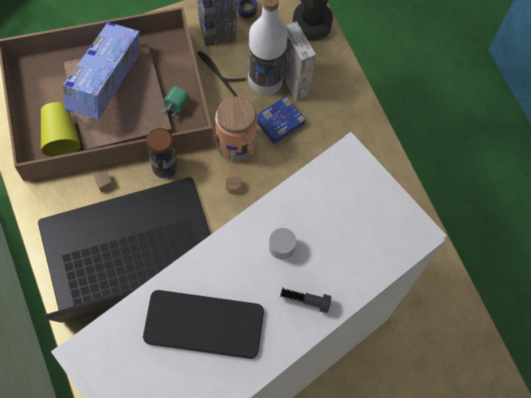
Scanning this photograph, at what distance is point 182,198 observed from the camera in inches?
67.15

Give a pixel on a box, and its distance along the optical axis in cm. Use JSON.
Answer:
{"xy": [101, 70], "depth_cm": 166.6}

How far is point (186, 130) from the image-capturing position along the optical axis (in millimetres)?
1773

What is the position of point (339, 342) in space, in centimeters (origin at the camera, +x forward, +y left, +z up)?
(133.8, -11.9, -23.1)

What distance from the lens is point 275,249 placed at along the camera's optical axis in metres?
1.143

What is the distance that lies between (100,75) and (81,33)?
19.4 cm

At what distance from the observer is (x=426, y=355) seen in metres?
1.615

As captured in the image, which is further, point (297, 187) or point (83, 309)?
point (83, 309)

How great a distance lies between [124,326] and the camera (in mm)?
1126

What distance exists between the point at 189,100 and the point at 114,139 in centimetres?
18.6

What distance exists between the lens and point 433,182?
246.6cm

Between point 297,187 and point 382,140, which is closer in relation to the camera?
point 297,187

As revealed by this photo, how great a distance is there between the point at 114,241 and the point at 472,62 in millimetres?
1446

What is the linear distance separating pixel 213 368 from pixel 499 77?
1803 mm

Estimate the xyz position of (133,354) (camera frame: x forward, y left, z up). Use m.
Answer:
(1.112, 0.176, -0.208)

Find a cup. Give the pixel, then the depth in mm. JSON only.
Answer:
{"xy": [57, 131], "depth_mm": 1677}

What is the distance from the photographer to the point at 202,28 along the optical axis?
182.9 centimetres

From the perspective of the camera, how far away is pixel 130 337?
3.675ft

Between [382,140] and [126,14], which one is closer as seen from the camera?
[382,140]
